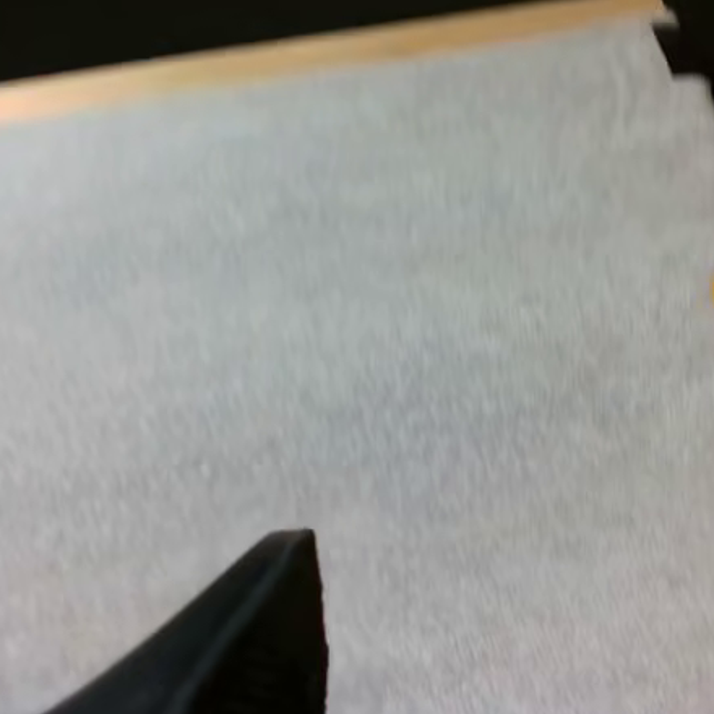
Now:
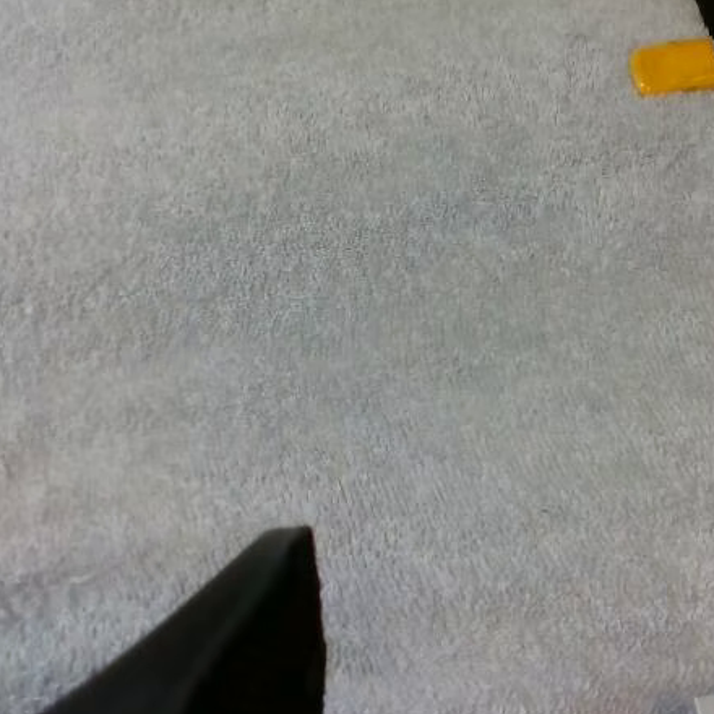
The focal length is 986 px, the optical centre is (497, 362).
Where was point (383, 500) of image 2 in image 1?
[490, 653]
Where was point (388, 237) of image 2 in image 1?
[502, 425]
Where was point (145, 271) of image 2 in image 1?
[301, 444]
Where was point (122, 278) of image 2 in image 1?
[283, 449]
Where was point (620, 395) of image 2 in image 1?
[697, 573]
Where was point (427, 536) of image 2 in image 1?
[526, 687]
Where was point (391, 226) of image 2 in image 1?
[505, 415]
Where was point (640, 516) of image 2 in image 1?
[711, 683]
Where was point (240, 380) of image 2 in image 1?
[375, 541]
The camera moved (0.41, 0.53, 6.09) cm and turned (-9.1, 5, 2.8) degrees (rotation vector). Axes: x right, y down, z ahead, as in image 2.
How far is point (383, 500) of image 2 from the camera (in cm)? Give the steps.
In image 1: (490, 653)
Lens distortion: small
Without the rotation = (490, 653) rotated by (9.1, -5, -2.8) degrees = (415, 492)
Parallax in x = 415 - 383 = 32 px
Pixels from centre = 415 - 497 = -82 px
Depth = (focal length · move right - pixels from centre · move ahead) / parallax = (986 · 0.41 - (-82) · 6.09) / 32 = (404.26 - (-499.38)) / 32 = 903.64 / 32 = 28.2 cm
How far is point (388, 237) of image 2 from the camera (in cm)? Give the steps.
In image 1: (502, 425)
Lens distortion: small
Without the rotation = (502, 425) rotated by (9.1, -5, -2.8) degrees = (415, 270)
Parallax in y = 270 - 237 = 33 px
Pixels from centre = 270 - 362 = -92 px
Depth = (focal length · move down - pixels from centre · move ahead) / parallax = (986 · 0.53 - (-92) · 6.09) / 33 = (522.58 - (-560.28)) / 33 = 1082.86 / 33 = 32.8 cm
